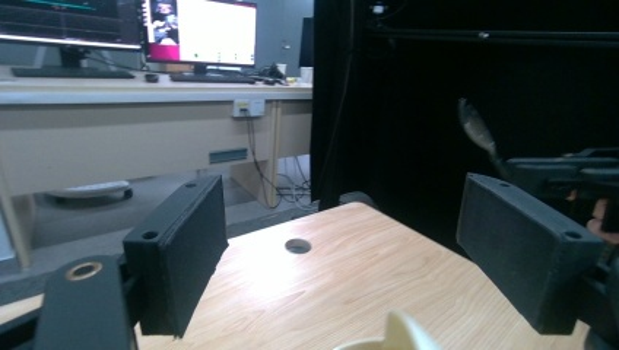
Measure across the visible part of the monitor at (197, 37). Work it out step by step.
Actual size ≈ 58.0 cm
Endpoints: (145, 37), (254, 37)
Size in the image = 254 − 145 = 109 px
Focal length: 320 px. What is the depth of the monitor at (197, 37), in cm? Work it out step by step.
Depth = focal length × actual size ÷ size in the image = 320 × 58.0 ÷ 109 = 170.3 cm
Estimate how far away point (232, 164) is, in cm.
168.3
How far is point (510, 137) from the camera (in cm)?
114.9
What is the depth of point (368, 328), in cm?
43.0
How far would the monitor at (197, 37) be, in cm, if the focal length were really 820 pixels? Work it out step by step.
Depth = focal length × actual size ÷ size in the image = 820 × 58.0 ÷ 109 = 436.3 cm
